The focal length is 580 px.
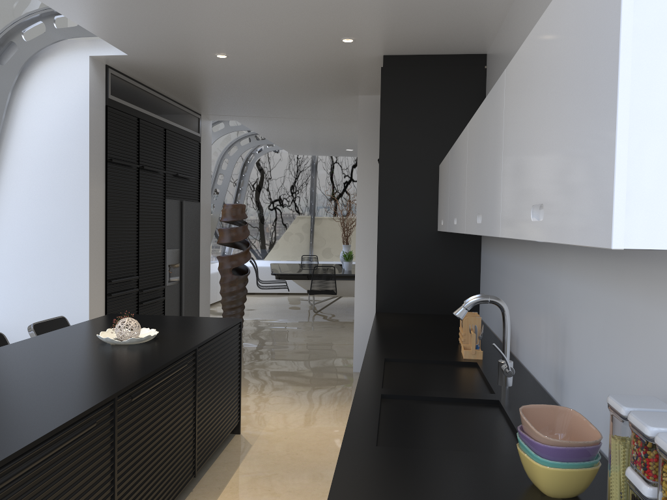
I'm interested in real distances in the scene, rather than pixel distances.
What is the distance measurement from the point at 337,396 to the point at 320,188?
7931 millimetres

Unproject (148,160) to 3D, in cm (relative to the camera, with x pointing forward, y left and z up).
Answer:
(585, 187, 91)

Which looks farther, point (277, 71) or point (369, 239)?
point (369, 239)

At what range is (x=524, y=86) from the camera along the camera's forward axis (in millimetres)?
1486

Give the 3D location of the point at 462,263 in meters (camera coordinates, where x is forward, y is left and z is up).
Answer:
(4.55, -1.02, -0.11)

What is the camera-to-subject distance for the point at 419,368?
2.90 m

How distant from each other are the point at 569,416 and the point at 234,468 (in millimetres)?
2579

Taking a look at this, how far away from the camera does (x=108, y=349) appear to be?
312 cm

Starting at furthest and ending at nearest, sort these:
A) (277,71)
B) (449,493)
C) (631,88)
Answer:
(277,71) > (449,493) > (631,88)

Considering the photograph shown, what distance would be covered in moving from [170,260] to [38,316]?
1703mm

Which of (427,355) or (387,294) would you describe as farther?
(387,294)

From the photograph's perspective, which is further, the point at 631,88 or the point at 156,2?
the point at 156,2

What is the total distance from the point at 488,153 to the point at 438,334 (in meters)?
1.92

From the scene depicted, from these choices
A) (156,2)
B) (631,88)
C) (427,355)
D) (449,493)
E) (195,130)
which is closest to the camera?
(631,88)

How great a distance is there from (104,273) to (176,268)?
5.18ft

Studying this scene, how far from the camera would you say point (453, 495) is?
1.49 meters

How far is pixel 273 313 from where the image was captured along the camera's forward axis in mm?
10028

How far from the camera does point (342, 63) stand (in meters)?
4.83

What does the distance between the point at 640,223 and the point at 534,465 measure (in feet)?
2.83

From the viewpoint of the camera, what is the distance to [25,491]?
70.1 inches

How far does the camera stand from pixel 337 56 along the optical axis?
4626 millimetres

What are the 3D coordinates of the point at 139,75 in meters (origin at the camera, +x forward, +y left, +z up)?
(5.34, 1.79, 1.62)

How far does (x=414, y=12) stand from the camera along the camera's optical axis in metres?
3.64
